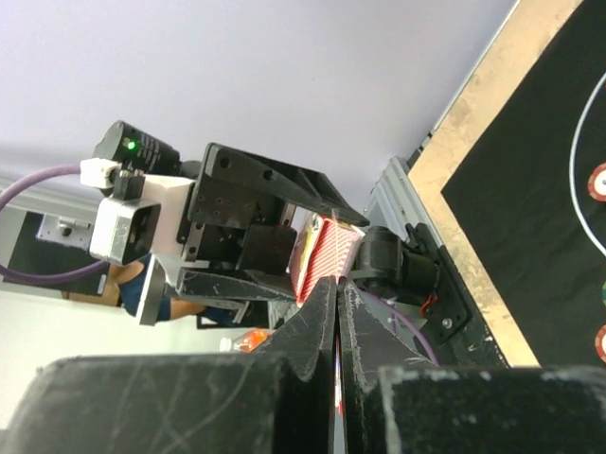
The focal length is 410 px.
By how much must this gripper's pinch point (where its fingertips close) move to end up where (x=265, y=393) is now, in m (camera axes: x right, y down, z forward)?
(-0.015, -0.015, -0.115)

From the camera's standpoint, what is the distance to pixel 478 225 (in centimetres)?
55.5

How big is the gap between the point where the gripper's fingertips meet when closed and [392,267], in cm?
40.5

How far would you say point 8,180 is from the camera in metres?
0.80

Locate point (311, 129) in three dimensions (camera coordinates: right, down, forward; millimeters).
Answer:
(16, -181, 767)

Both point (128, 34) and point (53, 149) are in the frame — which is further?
point (53, 149)

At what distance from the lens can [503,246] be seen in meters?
0.51

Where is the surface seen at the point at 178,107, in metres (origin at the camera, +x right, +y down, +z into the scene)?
(-0.210, -0.204, 0.725)

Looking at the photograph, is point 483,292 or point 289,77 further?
point 289,77

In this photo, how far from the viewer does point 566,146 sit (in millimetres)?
449

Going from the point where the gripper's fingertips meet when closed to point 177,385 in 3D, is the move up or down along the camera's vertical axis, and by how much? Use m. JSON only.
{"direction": "up", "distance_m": 0.016}

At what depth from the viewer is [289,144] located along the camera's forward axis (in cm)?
78.7

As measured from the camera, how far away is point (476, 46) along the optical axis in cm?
68.0

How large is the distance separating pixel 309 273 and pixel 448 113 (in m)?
0.51

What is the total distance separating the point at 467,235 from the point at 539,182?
0.13 meters

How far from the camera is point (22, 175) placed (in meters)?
0.80

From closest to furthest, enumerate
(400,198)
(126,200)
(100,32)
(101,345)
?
1. (126,200)
2. (100,32)
3. (400,198)
4. (101,345)

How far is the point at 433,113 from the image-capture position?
2.487ft

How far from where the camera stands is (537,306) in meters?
0.44

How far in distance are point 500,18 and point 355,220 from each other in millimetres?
569

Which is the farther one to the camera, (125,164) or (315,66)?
(315,66)

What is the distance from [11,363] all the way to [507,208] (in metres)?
2.68

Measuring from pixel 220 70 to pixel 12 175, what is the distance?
437 millimetres

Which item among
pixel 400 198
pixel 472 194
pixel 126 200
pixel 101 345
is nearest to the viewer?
pixel 126 200

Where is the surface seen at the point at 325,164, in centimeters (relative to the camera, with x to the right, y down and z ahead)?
(4.6, -12.5, 82.0)

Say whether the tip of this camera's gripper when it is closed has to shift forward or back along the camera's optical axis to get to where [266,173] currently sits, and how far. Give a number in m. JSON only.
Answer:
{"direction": "forward", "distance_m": 0.163}

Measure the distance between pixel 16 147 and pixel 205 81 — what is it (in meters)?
0.36
